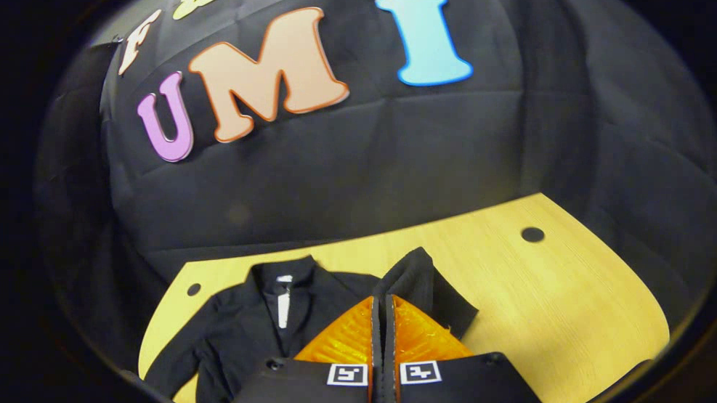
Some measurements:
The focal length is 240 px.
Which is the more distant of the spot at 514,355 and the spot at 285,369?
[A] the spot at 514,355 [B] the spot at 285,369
[A] the spot at 514,355
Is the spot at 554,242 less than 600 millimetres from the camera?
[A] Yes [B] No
[A] Yes
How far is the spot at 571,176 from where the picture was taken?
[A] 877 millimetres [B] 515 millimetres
[B] 515 millimetres
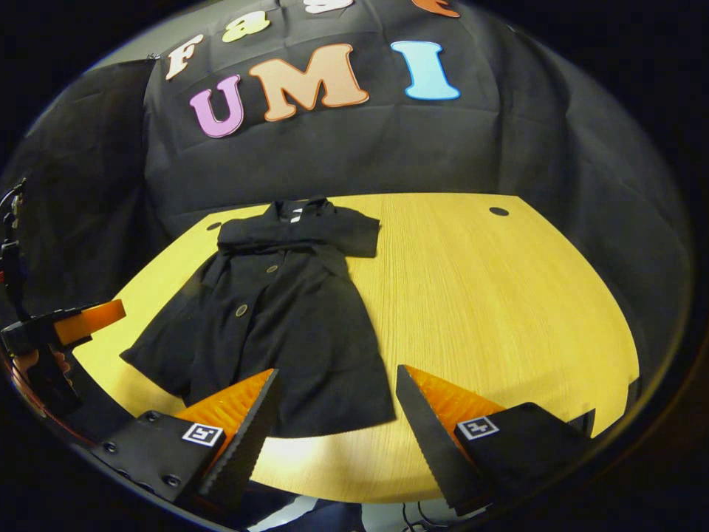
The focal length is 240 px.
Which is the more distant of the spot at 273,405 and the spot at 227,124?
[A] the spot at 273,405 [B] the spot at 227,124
[B] the spot at 227,124
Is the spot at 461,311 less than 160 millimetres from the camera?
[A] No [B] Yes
[A] No
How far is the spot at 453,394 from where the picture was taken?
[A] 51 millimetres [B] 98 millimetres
[B] 98 millimetres
